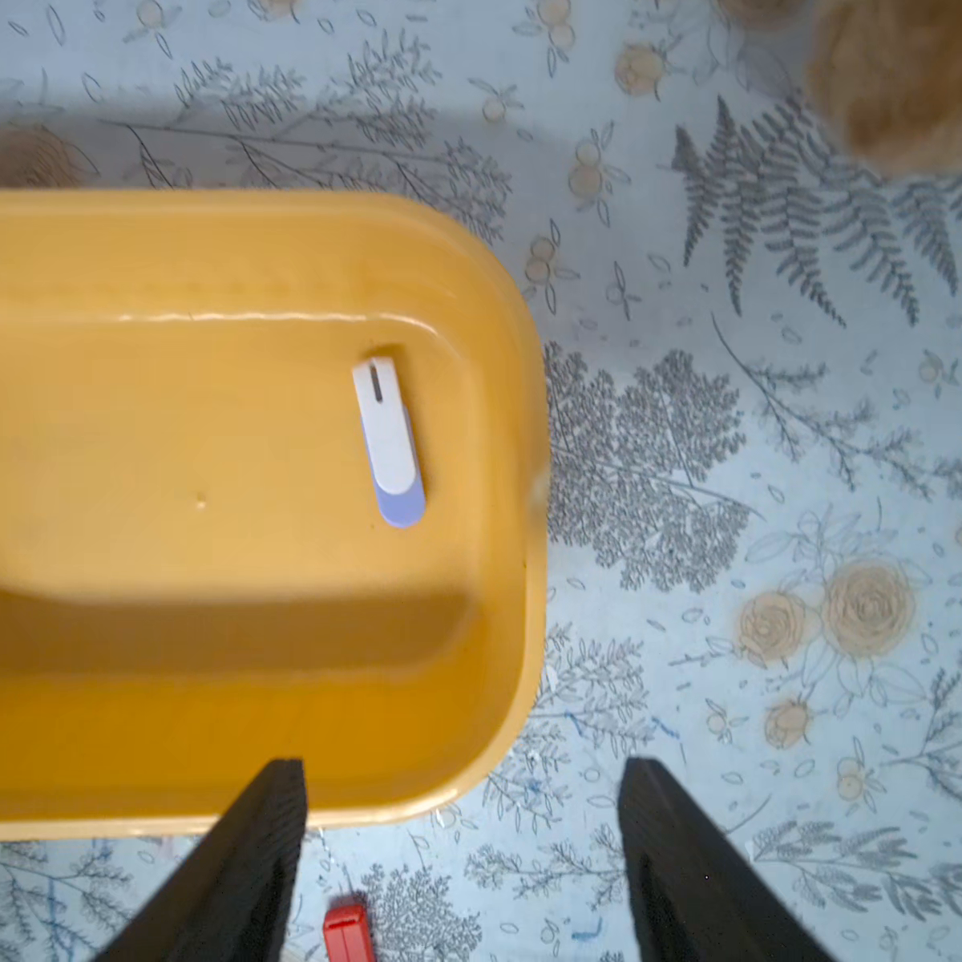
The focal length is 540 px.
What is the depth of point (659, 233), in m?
0.21
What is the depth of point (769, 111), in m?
0.21
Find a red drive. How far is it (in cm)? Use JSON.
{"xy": [350, 931], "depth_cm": 21.9}
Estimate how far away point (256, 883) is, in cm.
7.5
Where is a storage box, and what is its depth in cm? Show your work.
Pixel: (118, 210)
Opposite edges: (123, 191), (123, 836)
Span in the image = 836 - 191 = 645 px
Real span: about 16.5 cm
Depth = focal length * real span / span in the image = 540 * 16.5 / 645 = 13.8 cm
